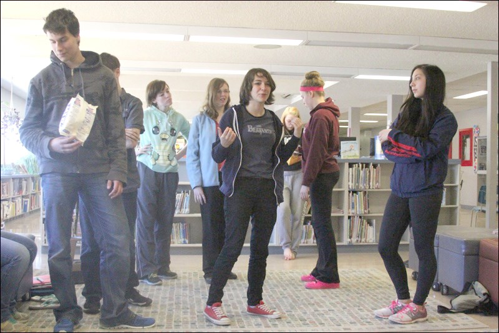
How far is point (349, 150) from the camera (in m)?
5.750
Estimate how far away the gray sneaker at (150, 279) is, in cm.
335.5
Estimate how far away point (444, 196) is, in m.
5.559
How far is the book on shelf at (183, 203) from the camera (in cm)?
480.5
